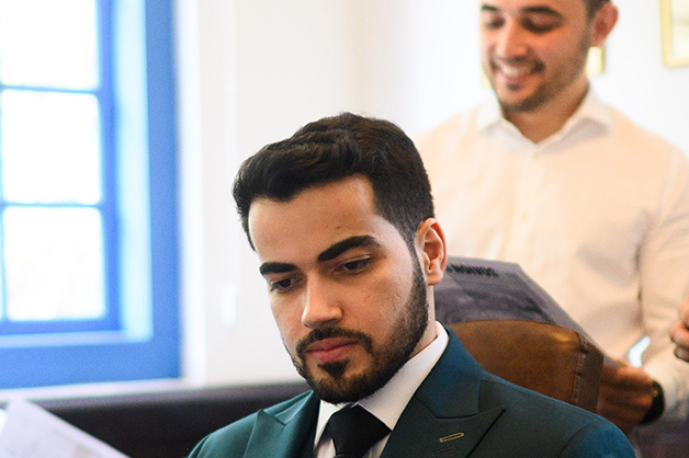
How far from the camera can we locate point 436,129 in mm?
2489

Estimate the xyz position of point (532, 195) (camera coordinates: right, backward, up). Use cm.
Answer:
(33, -232, 6)

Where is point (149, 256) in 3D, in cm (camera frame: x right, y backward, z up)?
(-58, -368, -8)

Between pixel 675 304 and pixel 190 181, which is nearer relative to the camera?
pixel 675 304

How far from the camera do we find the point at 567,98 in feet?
7.73

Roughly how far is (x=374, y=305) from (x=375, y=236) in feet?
0.25

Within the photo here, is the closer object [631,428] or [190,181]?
[631,428]

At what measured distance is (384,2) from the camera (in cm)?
402

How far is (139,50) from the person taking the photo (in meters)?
3.72

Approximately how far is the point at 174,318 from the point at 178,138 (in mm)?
546

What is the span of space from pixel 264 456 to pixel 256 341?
2.37 metres

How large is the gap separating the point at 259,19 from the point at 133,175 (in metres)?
0.61

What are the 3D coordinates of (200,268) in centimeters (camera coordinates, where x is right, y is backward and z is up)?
(-43, -368, -12)

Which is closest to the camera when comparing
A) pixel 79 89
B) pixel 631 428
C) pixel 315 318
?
pixel 315 318

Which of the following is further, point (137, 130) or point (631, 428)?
point (137, 130)

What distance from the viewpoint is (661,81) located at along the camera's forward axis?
3.40 metres

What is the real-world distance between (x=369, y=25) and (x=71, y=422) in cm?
179

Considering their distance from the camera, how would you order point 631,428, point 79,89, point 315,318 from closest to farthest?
point 315,318
point 631,428
point 79,89

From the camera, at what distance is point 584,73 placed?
2353mm

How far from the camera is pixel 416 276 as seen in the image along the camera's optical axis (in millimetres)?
1396

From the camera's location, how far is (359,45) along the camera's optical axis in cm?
410

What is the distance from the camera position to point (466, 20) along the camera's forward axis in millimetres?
3791

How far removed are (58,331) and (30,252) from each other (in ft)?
0.82
